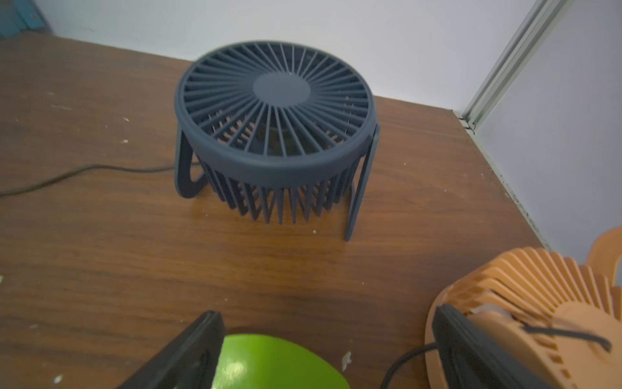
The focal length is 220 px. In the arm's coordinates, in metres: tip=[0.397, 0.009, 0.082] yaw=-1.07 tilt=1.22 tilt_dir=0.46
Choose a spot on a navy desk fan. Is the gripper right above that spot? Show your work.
Navy desk fan: at (279, 127)
Going straight down, the gripper lands at: (310, 353)
Error right in the picture ≈ -0.030 m
Error up in the picture ≈ 0.095 m
Picture right, in the arm's axes = (cos(yaw), sin(yaw)) = (cos(-1.07), sin(-1.07)) = (0.480, -0.877)
Picture up, in the arm's axes = (-sin(yaw), cos(yaw)) = (0.877, 0.480)
Move = error right × picture right + error up × picture up = -0.030 × (0.480, -0.877) + 0.095 × (0.877, 0.480) = (0.069, 0.072) m
New position = tip + move = (0.397, 0.009) + (0.069, 0.072) = (0.466, 0.081) m
Distance to move = √(0.069² + 0.072²) = 0.100 m
Lined up (within 0.02 m)? 0.100 ≥ 0.02, so no
